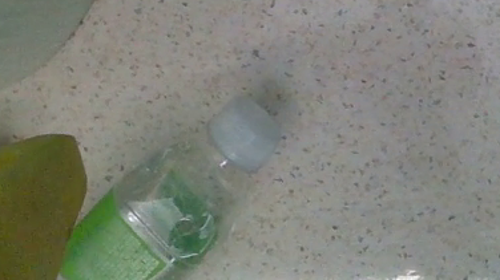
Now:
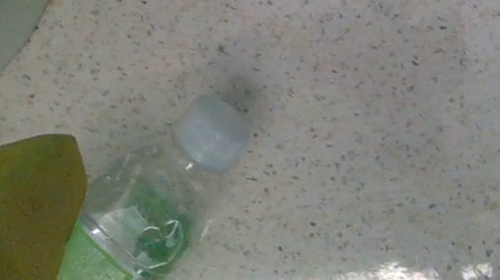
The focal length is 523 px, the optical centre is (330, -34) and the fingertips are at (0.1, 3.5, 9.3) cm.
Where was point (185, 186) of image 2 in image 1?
[214, 183]
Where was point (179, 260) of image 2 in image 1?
[208, 253]
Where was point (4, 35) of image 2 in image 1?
[51, 28]
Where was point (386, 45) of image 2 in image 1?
[415, 59]
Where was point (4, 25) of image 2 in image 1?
[52, 19]
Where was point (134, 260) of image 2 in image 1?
[168, 249]
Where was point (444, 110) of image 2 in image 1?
[468, 125]
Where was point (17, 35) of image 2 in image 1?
[64, 28]
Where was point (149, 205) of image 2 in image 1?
[182, 198]
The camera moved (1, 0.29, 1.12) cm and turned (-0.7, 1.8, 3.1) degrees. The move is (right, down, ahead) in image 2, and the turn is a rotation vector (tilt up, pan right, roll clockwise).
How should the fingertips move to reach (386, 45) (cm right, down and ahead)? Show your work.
Same point in image 1: (415, 59)
Lens distortion: small
With the camera's turn undone = (415, 59) rotated by (0.7, -1.8, -3.1) degrees = (403, 48)
Disparity in x = 403 - 386 = 17 px
Pixels from centre = 403 - 330 = 73 px
Depth = (focal length × move right - pixels from centre × move ahead) / disparity = (523 × 1 - 73 × 1.12) / 17 = (523 - 81.76) / 17 = 441.24 / 17 = 26.0 cm
Right of the camera = (x - centre x) × depth / focal length = (386 - 330) × 26.0 / 523 = 2.8 cm
Down from the camera = (y - centre y) × depth / focal length = (45 - (-34)) × 26.0 / 523 = 3.9 cm
From the fingertips = (right, down, depth) - fingertips = (2.8, 3.9, 26.0) - (0.1, 3.5, 9.3) = (2.7, 0.4, 16.7) cm
Between the fingers? no
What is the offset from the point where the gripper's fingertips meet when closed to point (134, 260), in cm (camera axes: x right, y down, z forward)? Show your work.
Same point in image 1: (168, 249)
Lens distortion: small
With the camera's turn undone = (168, 249) rotated by (0.7, -1.8, -3.1) degrees = (166, 252)
Disparity in x = 166 - 134 = 32 px
Pixels from centre = 166 - 330 = -164 px
Depth = (focal length × move right - pixels from centre × move ahead) / disparity = (523 × 1 - (-164) × 1.12) / 32 = (523 - (-183.68)) / 32 = 706.68 / 32 = 22.1 cm
Right of the camera ≈ -8.4 cm
Down from the camera ≈ 12.6 cm
From the fingertips = (right, down, depth) - fingertips = (-8.4, 12.6, 22.1) - (0.1, 3.5, 9.3) = (-8.5, 9.1, 12.8) cm
Between the fingers? no
